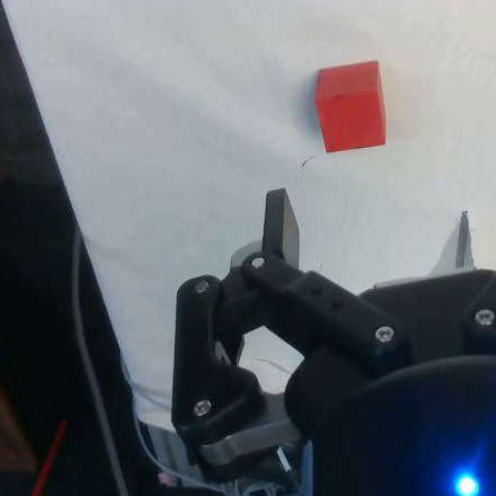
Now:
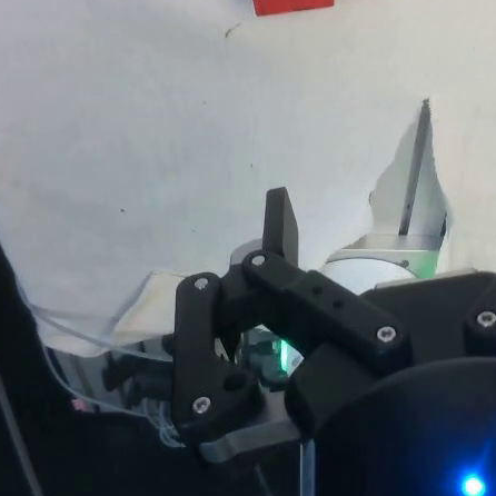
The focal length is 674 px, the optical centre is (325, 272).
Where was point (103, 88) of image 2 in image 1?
[207, 206]
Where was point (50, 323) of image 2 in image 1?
[149, 400]
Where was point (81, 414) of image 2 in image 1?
[165, 487]
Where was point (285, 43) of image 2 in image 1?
[348, 170]
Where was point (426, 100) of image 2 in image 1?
[464, 212]
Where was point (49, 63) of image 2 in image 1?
[167, 188]
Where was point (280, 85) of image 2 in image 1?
[345, 201]
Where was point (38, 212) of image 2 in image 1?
[147, 304]
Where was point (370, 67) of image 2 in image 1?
[417, 187]
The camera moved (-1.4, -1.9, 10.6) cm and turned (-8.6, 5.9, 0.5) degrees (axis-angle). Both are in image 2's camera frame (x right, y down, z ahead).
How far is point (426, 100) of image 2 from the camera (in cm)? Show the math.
Same point in image 1: (464, 212)
Lens distortion: small
Corrected for the turn = (464, 212) rotated by (8.6, -5.9, -0.5) degrees = (394, 109)
Shift in x = 394 - 426 = -32 px
Pixels from centre = 394 - 325 = 69 px
Depth = (focal length * move right - pixels from centre * move ahead) / shift = (674 * (-1.4) - 69 * 10.6) / (-32) = (-943.6 - 731.4) / (-32) = -1675 / (-32) = 52.3 cm
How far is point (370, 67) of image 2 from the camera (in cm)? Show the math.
Same point in image 1: (417, 187)
Lens distortion: small
Corrected for the turn = (417, 187) rotated by (8.6, -5.9, -0.5) degrees = (347, 82)
Shift in x = 347 - 370 = -23 px
Pixels from centre = 347 - 325 = 22 px
Depth = (focal length * move right - pixels from centre * move ahead) / shift = (674 * (-1.4) - 22 * 10.6) / (-23) = (-943.6 - 233.2) / (-23) = -1176.8 / (-23) = 51.2 cm
